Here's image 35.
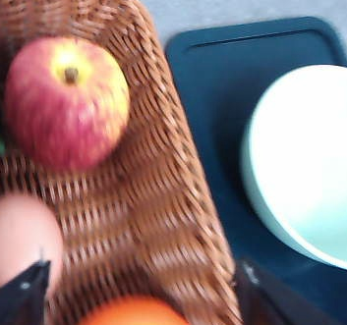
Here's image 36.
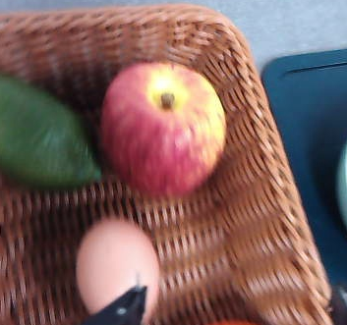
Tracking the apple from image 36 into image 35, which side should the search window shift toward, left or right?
left
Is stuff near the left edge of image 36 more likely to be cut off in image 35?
yes
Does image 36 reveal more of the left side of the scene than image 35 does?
yes
